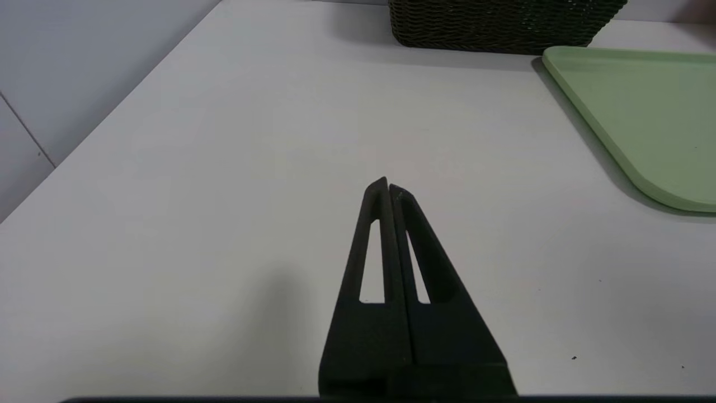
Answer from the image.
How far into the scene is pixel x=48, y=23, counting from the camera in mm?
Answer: 264 mm
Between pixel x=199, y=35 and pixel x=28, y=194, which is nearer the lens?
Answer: Pixel x=28, y=194
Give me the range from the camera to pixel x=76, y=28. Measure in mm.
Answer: 290 mm
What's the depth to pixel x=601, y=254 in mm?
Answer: 224 mm
